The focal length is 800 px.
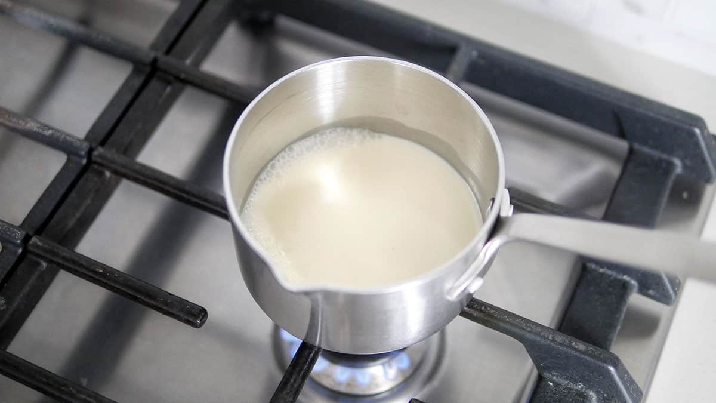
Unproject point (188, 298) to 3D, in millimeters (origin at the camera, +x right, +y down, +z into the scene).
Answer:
(-111, 63, 525)

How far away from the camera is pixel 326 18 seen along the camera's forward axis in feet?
2.00

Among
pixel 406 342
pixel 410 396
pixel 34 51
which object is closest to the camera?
pixel 406 342

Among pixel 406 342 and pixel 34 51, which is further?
pixel 34 51

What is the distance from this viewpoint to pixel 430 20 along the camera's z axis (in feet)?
2.21

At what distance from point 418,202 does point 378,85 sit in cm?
7

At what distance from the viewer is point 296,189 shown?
0.48 m

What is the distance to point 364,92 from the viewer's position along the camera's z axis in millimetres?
481

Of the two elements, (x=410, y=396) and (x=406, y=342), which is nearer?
(x=406, y=342)

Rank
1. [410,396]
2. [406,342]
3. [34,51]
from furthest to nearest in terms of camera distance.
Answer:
[34,51] → [410,396] → [406,342]

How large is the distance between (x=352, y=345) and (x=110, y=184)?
220mm

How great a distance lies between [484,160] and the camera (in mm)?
442

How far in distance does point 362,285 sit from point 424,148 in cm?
11

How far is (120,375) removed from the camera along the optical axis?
50cm

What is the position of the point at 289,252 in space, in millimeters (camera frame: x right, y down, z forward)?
(-38, 28, 443)

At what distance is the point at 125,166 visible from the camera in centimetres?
51

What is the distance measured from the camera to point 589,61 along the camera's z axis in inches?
25.5

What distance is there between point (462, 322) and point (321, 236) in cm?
13

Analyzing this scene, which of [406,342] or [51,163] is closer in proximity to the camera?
[406,342]

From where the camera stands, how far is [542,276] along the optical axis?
0.54 meters

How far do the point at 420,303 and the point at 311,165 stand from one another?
15 cm

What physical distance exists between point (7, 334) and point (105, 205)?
0.11 m

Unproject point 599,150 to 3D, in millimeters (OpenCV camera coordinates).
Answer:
(181, -38, 600)
